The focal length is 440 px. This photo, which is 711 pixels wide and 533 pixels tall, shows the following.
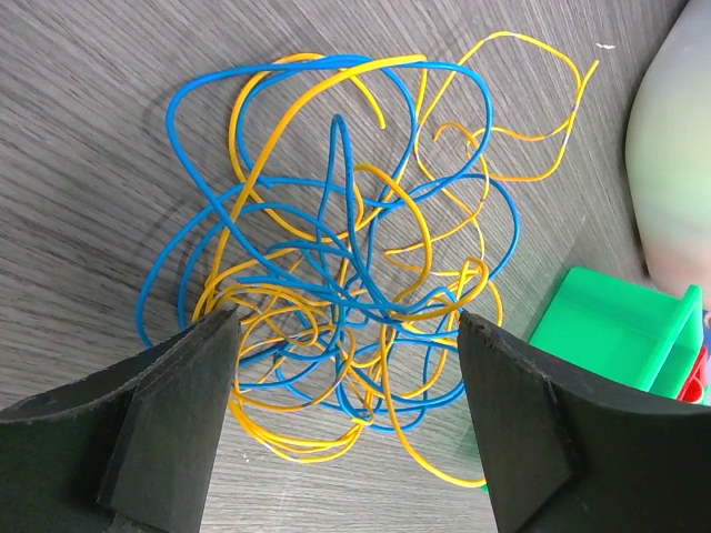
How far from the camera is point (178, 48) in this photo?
4.66 inches

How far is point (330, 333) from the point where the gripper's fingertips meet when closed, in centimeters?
3.5

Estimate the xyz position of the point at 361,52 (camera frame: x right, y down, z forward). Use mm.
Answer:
(2, -77, 155)

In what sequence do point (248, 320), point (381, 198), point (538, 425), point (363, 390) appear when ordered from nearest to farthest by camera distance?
point (538, 425), point (248, 320), point (381, 198), point (363, 390)

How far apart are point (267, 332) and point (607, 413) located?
4.97 inches

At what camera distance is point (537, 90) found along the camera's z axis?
0.751 feet

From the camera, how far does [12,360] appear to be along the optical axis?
0.117 meters

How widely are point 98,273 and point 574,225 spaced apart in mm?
296

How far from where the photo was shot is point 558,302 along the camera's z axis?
31.9cm

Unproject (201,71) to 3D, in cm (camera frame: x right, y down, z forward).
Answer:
(-4.4, -5.7, 12.4)

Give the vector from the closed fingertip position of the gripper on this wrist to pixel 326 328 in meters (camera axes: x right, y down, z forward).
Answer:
(-0.009, 0.006, 0.026)

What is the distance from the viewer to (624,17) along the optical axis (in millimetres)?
262

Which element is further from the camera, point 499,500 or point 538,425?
point 499,500

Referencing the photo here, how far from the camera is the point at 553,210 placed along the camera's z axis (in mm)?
282

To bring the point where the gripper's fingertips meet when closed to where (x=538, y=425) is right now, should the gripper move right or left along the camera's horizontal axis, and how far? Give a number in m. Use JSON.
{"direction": "right", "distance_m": 0.039}

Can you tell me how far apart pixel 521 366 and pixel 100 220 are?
11.5cm

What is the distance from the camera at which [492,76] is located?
0.666 ft

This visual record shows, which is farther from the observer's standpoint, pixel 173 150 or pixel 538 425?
pixel 173 150

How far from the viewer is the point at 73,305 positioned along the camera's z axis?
4.82 inches

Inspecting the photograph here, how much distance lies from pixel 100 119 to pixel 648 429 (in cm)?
13.3

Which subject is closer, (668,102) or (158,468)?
(158,468)

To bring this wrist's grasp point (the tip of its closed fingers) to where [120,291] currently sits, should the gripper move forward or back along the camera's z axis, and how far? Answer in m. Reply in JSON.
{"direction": "back", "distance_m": 0.020}

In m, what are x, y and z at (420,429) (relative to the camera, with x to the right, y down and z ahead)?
(0.039, 0.097, 0.262)

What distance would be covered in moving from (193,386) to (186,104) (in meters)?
0.079

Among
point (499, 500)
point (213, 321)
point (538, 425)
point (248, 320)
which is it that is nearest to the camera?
point (538, 425)

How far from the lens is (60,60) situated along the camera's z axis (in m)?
0.104

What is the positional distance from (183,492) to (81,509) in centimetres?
3.8
